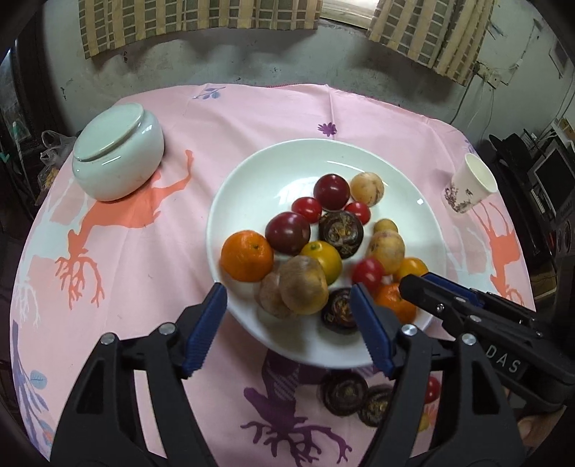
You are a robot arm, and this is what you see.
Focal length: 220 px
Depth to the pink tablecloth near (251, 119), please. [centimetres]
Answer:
30.2
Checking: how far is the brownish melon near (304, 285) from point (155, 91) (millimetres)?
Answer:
483
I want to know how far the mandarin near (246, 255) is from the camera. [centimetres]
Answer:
17.0
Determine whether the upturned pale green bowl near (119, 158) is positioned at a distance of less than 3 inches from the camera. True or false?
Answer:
false
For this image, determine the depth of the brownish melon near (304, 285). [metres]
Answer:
0.143
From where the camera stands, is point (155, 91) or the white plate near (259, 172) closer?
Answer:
white plate near (259, 172)
